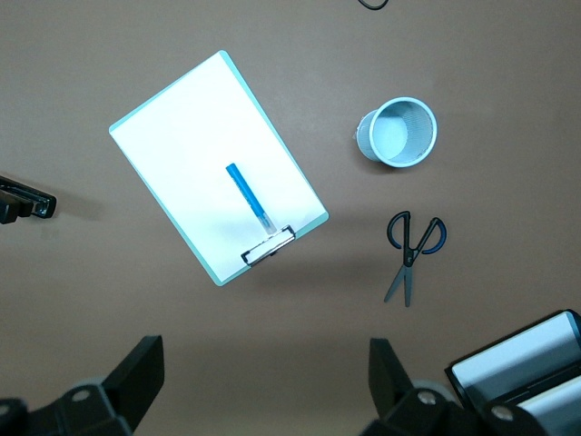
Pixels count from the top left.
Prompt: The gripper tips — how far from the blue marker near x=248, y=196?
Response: about 40.5 centimetres

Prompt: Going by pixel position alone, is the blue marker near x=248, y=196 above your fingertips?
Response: yes

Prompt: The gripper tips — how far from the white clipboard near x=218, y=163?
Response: about 43.5 centimetres

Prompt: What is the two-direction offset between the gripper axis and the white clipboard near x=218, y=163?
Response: left: 10.4 centimetres, up: 10.1 centimetres

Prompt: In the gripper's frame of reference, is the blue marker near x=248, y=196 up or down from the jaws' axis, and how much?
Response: up: 5.0 centimetres

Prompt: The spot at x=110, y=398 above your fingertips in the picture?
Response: no

